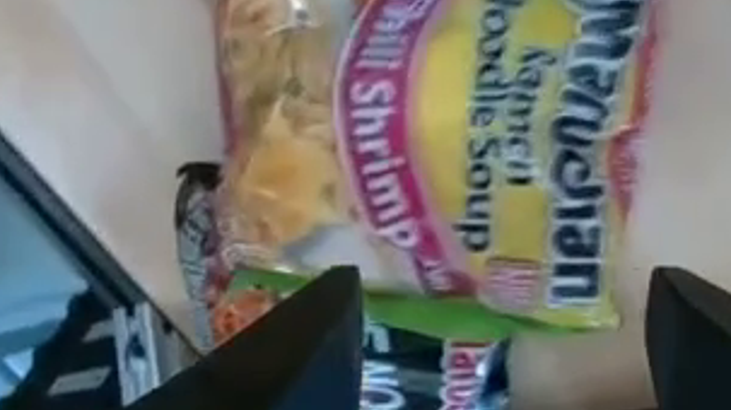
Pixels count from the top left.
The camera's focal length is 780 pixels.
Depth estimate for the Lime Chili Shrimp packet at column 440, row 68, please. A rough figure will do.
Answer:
17 centimetres
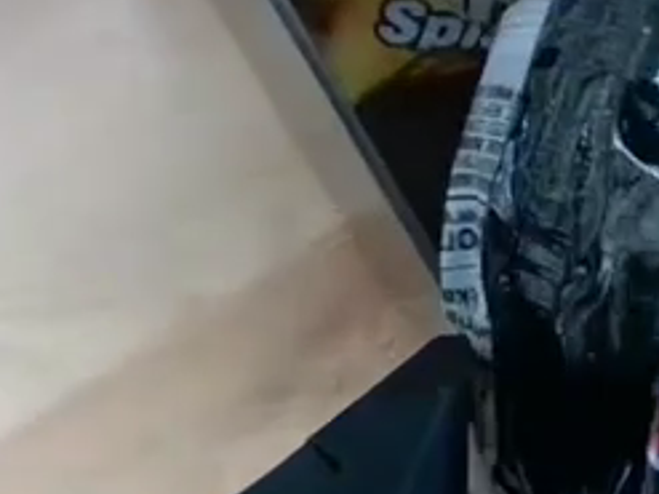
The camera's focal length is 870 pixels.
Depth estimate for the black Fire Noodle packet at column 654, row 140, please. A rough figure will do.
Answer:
10 centimetres
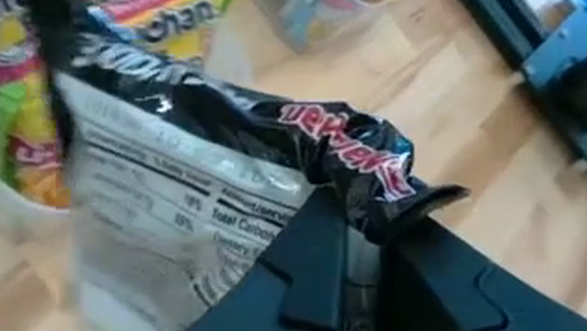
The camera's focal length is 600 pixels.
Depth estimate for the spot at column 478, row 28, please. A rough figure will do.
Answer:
62 centimetres
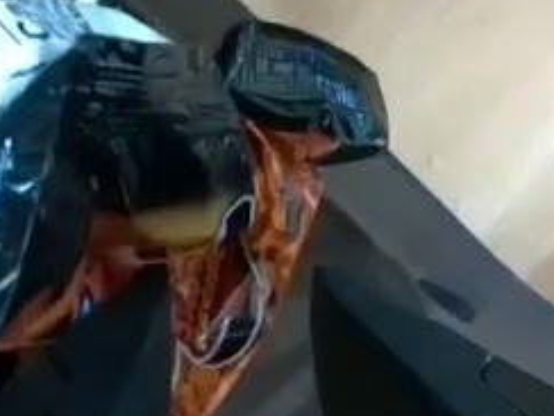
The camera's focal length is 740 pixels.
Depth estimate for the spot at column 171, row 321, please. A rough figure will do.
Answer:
9 centimetres
